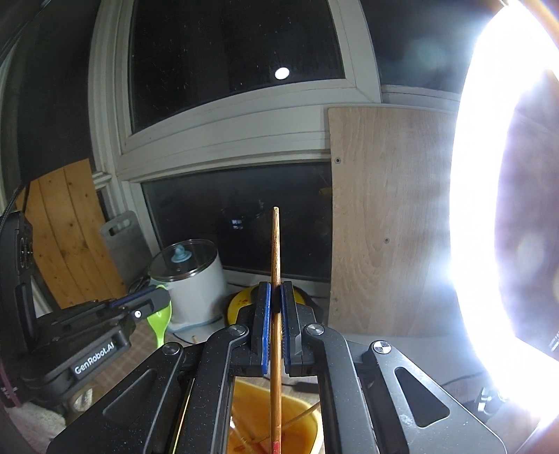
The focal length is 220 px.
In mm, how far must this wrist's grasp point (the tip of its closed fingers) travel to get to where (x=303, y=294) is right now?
291

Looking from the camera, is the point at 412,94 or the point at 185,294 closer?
the point at 412,94

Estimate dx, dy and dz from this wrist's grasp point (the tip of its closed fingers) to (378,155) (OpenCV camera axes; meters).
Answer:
(0.147, -0.147, 0.143)

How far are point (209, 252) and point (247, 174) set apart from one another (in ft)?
0.623

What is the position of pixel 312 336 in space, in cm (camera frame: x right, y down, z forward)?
(1.4, 3.9, 7.4)

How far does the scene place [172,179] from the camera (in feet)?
1.785

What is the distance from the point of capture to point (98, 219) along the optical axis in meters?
0.479

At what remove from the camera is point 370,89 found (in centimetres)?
25.9

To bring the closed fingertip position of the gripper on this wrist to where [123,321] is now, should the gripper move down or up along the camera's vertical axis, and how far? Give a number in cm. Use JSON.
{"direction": "down", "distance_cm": 2.0}

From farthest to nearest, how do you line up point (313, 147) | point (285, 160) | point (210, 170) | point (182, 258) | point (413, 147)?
point (210, 170) > point (182, 258) > point (285, 160) > point (313, 147) > point (413, 147)

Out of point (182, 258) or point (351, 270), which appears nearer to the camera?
point (351, 270)

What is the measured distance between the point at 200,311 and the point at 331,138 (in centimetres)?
41.5

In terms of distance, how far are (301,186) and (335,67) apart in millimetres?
247

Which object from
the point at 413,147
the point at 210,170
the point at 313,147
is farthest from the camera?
the point at 210,170

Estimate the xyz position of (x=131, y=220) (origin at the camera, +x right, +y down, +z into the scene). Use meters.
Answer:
(-0.474, -0.041, 0.592)

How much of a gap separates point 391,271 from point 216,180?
1.396ft

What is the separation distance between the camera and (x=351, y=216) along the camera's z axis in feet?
1.040

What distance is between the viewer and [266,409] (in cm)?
18.8

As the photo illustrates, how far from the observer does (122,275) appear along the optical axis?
1.835 ft

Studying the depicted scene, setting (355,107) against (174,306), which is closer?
(355,107)

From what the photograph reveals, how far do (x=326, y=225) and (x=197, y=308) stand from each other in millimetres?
327

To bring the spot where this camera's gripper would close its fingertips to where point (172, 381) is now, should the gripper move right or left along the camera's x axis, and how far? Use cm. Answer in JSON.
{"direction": "left", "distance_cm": 3.6}

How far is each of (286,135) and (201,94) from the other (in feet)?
0.739

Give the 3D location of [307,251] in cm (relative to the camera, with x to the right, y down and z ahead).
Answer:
(7.4, 4.4, 49.6)

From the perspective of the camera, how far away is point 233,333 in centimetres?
7.7

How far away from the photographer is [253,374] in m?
0.067

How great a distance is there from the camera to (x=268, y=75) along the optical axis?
12.54 inches
